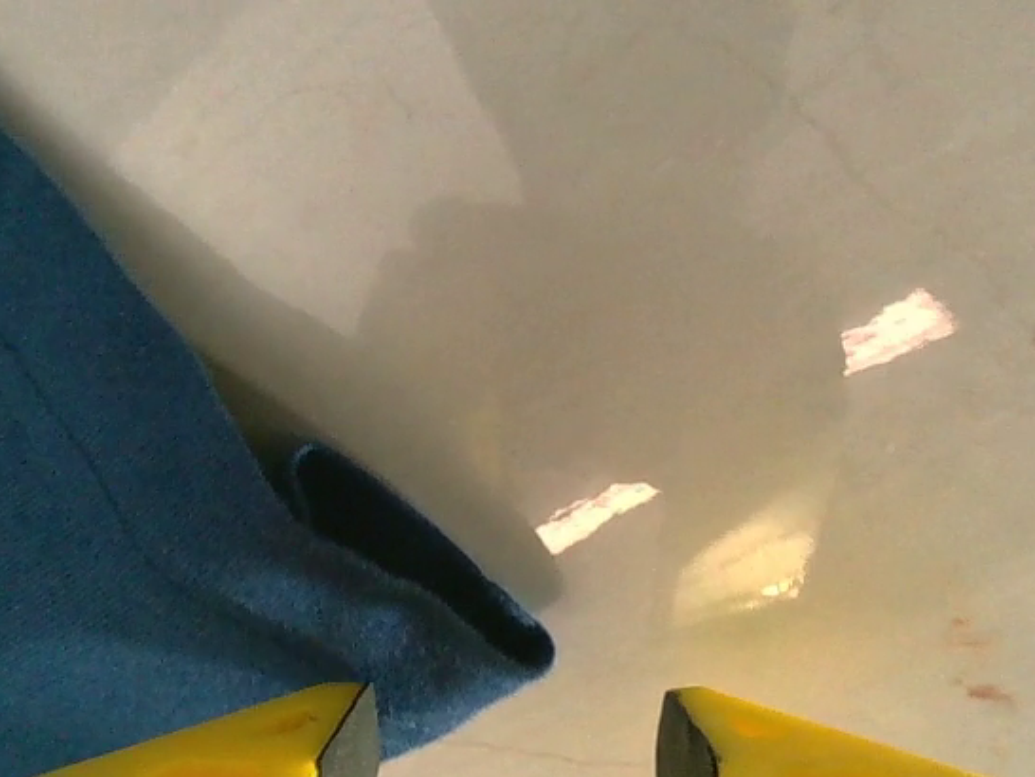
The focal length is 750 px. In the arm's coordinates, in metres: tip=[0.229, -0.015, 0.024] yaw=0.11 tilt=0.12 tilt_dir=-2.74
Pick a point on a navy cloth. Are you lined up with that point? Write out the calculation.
Navy cloth: at (118, 588)
Going straight down, the gripper lands at: (525, 676)
Offset right in the picture ≈ -0.056 m
Offset up in the picture ≈ 0.009 m
Picture right, in the arm's axes = (cos(yaw), sin(yaw)) = (cos(0.11), sin(0.11)) = (0.994, 0.110)
Picture up, in the arm's axes = (-sin(yaw), cos(yaw)) = (-0.110, 0.994)
Move = offset right × picture right + offset up × picture up = -0.056 × (0.994, 0.110) + 0.009 × (-0.110, 0.994) = (-0.057, 0.003) m
New position = tip + move = (0.229, -0.015) + (-0.057, 0.003) = (0.172, -0.012) m
Length of the move = √((-0.057)² + 0.003²) = 0.057 m
Lined up (within 0.02 m)? 0.057 ≥ 0.02, so no
